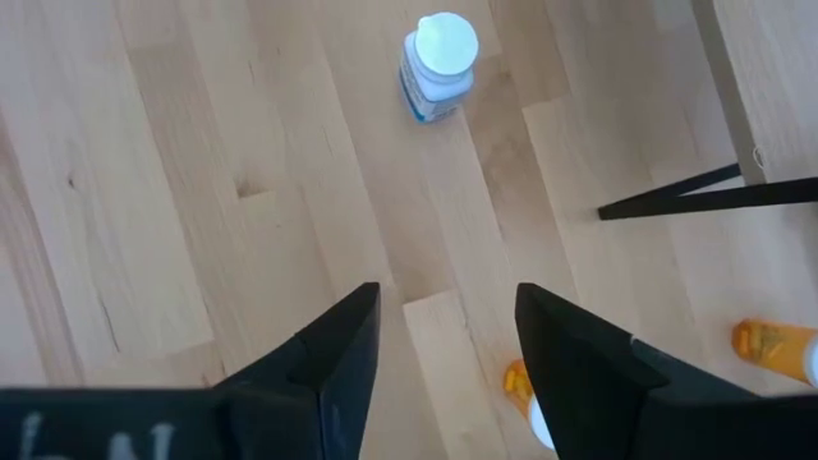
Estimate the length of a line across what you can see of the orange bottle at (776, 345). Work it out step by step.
Actual size ~ 3.6 cm
Endpoints: (773, 369), (780, 324)
Size in the image = sqrt((780 - 773)**2 + (369 - 324)**2) = 46 px
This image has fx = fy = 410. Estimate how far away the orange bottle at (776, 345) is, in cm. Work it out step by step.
Distance = focal length * actual size / size in the image = 410 * 3.6 / 46 = 32.1 cm
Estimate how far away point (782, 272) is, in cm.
35.9
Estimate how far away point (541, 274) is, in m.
0.337
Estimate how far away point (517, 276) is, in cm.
33.4
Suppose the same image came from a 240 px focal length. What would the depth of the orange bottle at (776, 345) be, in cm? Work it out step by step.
Distance = focal length * actual size / size in the image = 240 * 3.6 / 46 = 18.8 cm
